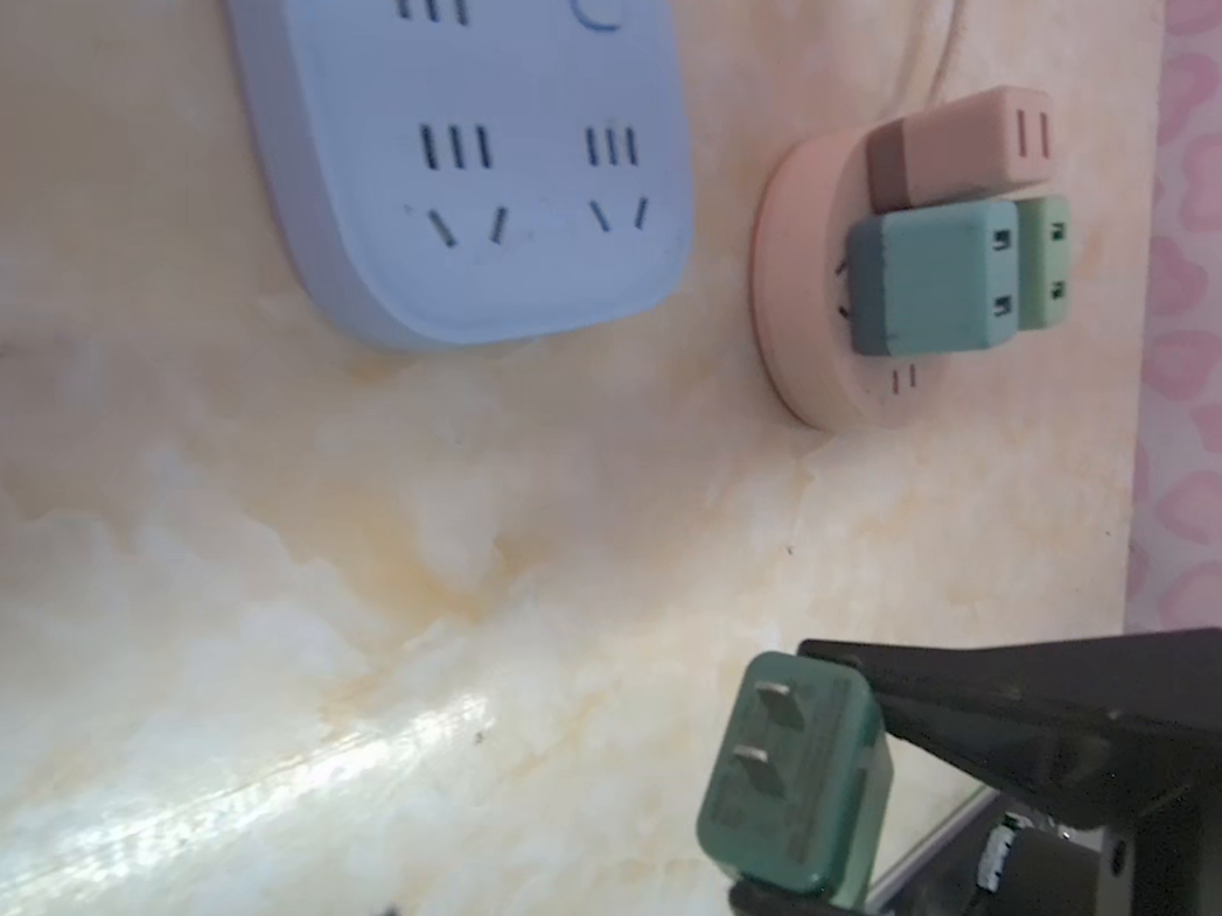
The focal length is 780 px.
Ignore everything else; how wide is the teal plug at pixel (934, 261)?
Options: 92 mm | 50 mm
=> 50 mm
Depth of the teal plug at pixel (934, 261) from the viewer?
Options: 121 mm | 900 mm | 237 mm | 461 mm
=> 237 mm
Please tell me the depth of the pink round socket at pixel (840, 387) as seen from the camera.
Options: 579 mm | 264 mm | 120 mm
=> 264 mm
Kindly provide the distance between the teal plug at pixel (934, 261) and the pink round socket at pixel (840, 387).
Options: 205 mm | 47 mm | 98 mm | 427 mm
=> 47 mm
